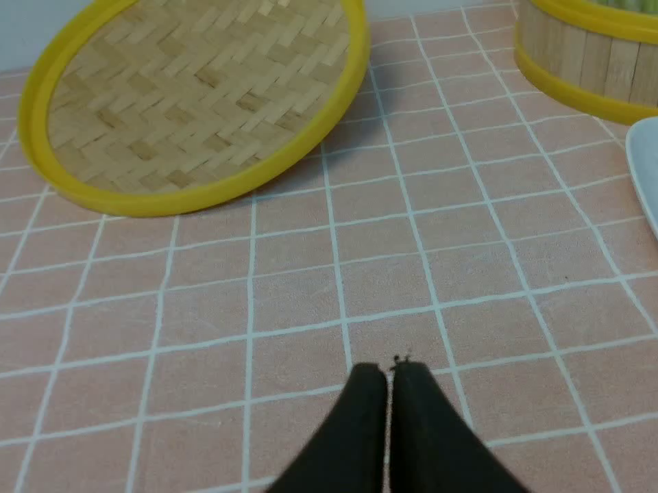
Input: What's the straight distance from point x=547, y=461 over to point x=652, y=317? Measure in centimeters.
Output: 9.7
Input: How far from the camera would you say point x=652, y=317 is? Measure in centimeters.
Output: 28.9
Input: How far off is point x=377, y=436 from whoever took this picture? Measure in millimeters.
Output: 89
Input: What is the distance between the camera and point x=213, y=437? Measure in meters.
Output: 0.272
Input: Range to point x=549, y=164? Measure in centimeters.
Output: 38.9
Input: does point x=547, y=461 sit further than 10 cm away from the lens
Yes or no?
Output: Yes.
